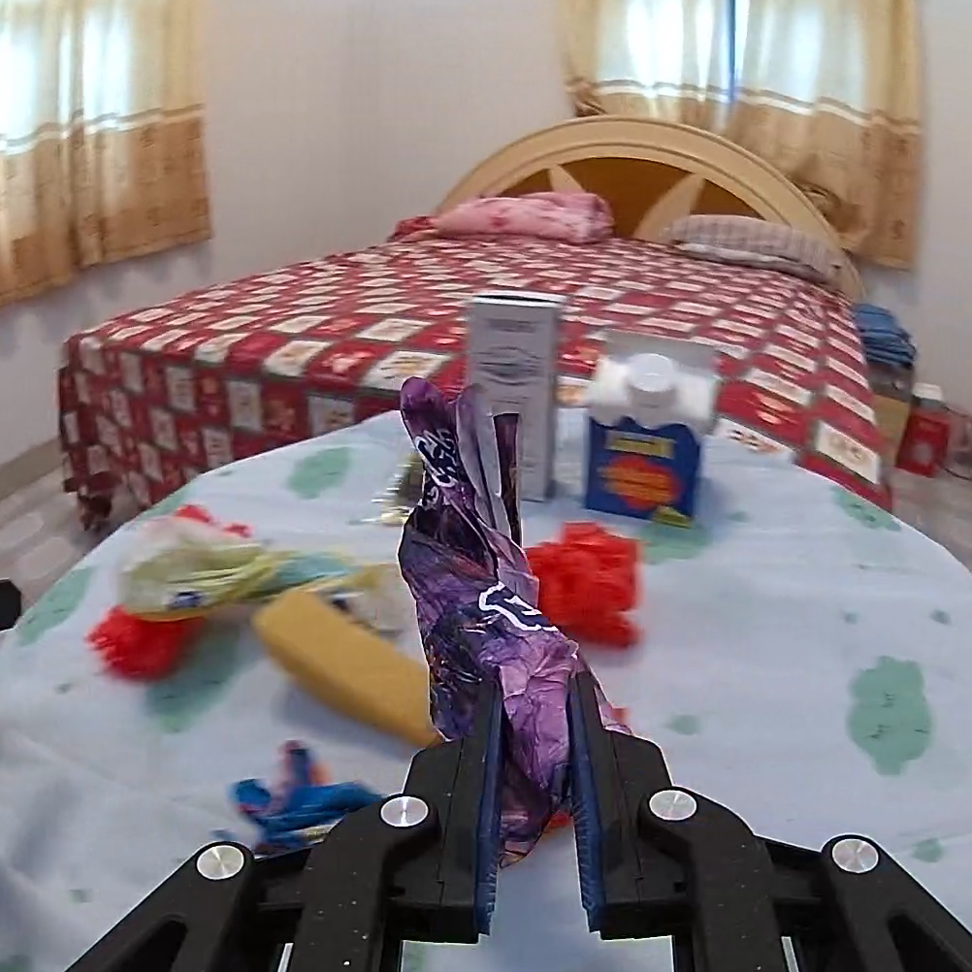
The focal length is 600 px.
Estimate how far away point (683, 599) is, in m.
0.30
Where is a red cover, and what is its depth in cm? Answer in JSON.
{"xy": [219, 375], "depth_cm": 79.1}
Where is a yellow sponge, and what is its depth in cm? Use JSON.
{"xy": [332, 656], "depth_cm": 22.5}
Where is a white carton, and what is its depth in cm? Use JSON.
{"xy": [515, 328], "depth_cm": 33.4}
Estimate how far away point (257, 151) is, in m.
2.08
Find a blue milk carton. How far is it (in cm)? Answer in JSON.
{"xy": [650, 389], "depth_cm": 32.4}
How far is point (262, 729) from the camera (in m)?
0.23
